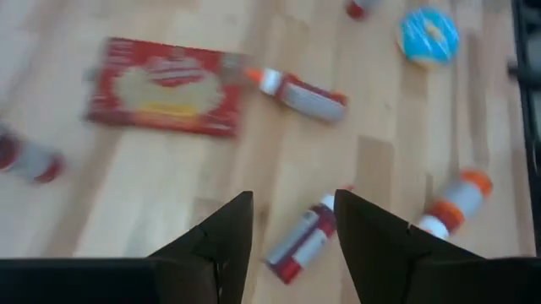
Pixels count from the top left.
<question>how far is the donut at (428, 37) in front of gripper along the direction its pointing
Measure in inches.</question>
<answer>around 11.7 inches</answer>
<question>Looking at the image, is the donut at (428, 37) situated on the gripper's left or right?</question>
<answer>right</answer>
